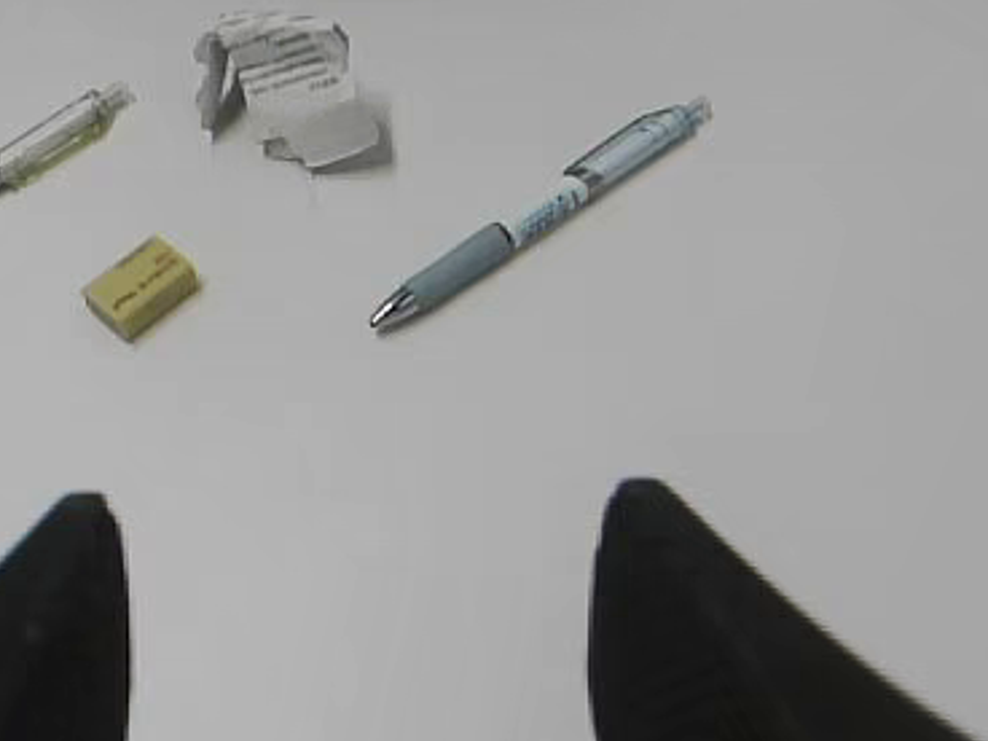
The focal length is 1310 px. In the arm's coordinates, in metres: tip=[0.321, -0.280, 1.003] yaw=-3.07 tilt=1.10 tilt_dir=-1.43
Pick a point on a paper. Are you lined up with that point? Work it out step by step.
Paper: at (285, 87)
Spot straight below the gripper: below the image
Gap right in the image ≈ -0.046 m
Gap up in the image ≈ 0.285 m
Image right, in the arm's axes = (cos(yaw), sin(yaw)) = (cos(-3.07), sin(-3.07)) = (-0.997, -0.072)
Image up, in the arm's axes = (-sin(yaw), cos(yaw)) = (0.072, -0.997)
Move = gap right * image right + gap up * image up = -0.046 * (-0.997, -0.072) + 0.285 * (0.072, -0.997) = (0.066, -0.281) m
New position = tip + move = (0.321, -0.280) + (0.066, -0.281) = (0.387, -0.561) m
Length of the move = sqrt(0.066^2 + (-0.281)^2) = 0.289 m
Lined up (within 0.02 m)? 0.289 >= 0.02, so no
